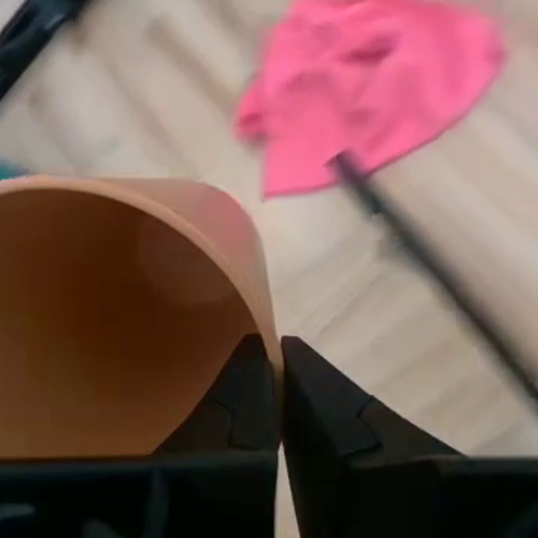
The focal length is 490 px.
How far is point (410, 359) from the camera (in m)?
0.396
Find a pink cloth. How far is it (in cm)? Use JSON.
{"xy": [381, 66], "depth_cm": 44.9}
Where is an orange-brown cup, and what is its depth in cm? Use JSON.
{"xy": [76, 299], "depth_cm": 16.6}
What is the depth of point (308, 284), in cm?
44.3
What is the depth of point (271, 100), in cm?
49.8
